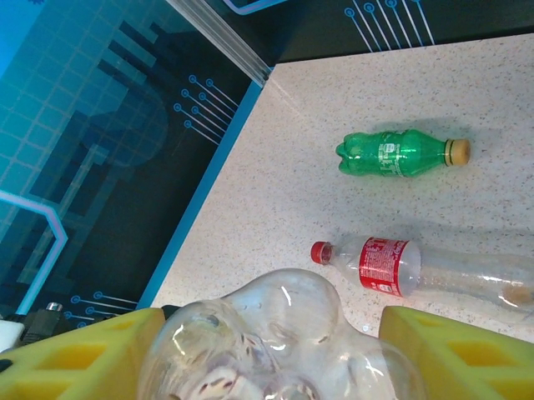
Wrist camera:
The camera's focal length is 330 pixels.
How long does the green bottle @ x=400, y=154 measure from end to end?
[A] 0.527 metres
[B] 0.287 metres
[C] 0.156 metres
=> C
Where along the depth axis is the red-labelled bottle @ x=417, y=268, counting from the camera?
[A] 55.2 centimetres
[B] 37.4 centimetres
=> B
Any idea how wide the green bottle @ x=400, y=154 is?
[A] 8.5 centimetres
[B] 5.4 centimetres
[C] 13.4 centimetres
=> B
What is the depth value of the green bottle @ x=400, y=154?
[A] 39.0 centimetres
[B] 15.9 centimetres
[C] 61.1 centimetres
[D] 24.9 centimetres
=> A
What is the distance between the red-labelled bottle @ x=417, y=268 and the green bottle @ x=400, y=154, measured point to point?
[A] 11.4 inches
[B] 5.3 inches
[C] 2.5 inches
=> B
